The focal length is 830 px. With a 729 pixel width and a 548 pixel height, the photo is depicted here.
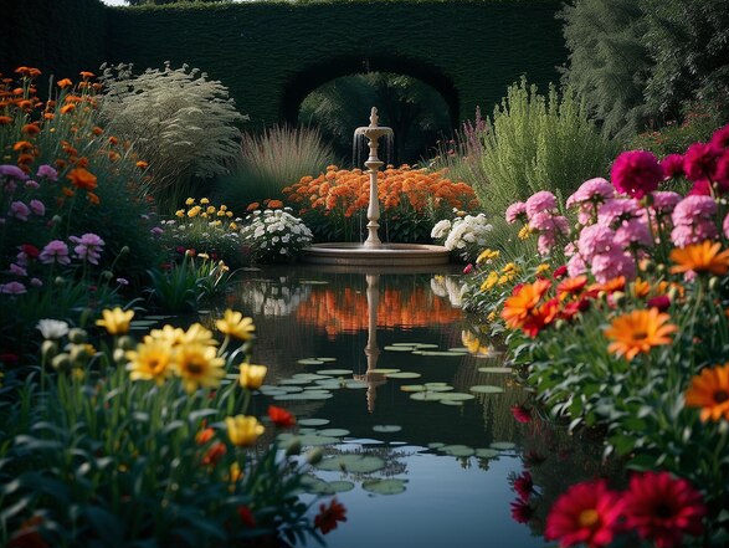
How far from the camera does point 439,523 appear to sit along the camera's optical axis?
2.36 meters

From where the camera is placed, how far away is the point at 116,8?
16.3m

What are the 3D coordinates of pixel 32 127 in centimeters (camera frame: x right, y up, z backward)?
(-191, 84, -479)

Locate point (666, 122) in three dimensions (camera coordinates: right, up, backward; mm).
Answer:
(4863, 2441, -13367)

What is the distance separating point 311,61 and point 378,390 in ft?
43.1

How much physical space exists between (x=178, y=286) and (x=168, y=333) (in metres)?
3.89

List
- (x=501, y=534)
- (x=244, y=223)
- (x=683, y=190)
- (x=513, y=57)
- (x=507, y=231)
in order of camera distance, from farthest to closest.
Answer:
(x=513, y=57) > (x=244, y=223) > (x=507, y=231) > (x=683, y=190) > (x=501, y=534)

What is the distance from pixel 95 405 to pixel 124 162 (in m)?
4.94

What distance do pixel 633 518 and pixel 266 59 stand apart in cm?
1533

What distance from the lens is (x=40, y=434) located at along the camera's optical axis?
7.49ft

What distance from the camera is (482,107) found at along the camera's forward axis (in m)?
16.0

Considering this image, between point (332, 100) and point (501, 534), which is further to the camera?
point (332, 100)

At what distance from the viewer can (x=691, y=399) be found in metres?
1.90

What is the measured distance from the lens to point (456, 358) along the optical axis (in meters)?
4.61

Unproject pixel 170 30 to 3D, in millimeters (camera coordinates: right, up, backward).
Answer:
(-3741, 4700, -16031)

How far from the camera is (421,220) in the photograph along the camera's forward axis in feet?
38.2

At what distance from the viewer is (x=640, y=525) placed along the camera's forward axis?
1.64 metres

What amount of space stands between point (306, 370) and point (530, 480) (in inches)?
70.2

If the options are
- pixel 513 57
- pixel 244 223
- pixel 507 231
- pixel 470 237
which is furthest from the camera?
pixel 513 57

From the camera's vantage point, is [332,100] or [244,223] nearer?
[244,223]

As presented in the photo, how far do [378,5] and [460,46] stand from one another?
1.75 meters

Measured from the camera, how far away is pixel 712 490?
218 centimetres
